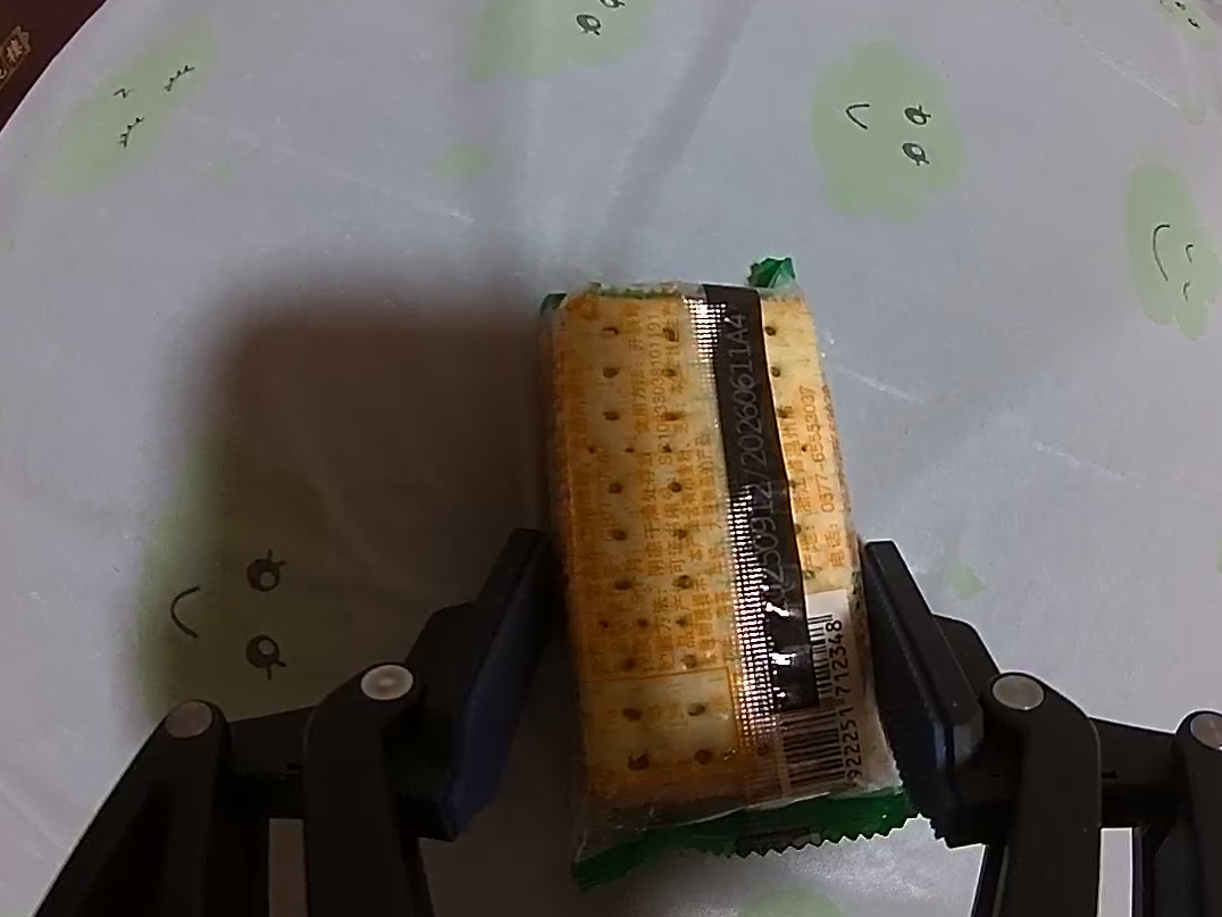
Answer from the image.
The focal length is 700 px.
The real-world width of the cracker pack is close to 0.04 meters.
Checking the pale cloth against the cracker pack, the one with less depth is the cracker pack.
